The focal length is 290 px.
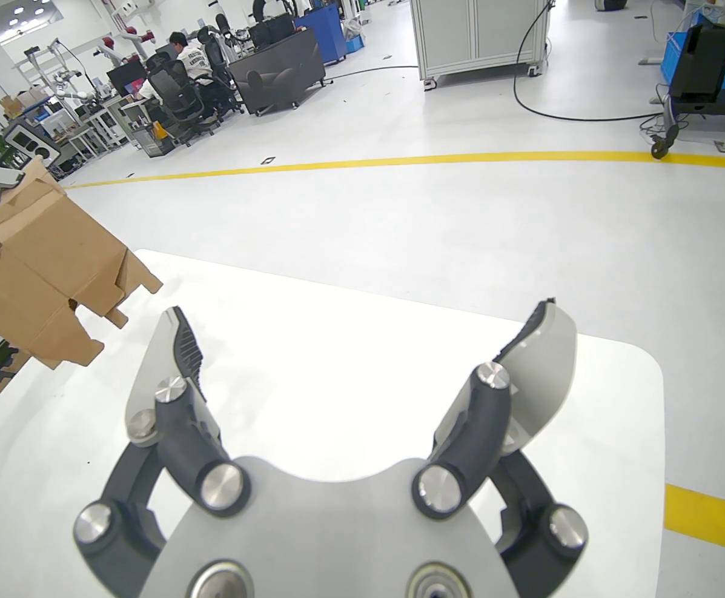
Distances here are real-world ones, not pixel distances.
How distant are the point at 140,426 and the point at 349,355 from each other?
297 mm

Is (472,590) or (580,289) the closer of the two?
(472,590)

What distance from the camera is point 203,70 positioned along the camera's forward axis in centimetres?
269.5

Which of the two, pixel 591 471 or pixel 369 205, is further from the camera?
pixel 369 205

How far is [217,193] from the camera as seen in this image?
2195 mm

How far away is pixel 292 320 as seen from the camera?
423mm

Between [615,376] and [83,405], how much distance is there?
722 mm

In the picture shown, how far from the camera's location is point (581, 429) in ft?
0.839

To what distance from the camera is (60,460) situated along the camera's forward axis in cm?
37.0

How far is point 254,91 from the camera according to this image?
2651mm

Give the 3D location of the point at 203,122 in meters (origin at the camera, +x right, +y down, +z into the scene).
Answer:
(-1.861, -2.044, 3.068)

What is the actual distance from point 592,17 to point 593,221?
3.628 metres

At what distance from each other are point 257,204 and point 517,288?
167.8cm

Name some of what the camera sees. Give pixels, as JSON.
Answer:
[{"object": "carton", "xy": [44, 272]}]

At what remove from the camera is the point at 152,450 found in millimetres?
71

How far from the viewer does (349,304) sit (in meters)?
0.409

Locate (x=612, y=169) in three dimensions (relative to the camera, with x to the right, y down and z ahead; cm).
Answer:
(115.9, -59.6, 130.1)

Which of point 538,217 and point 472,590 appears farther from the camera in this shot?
point 538,217
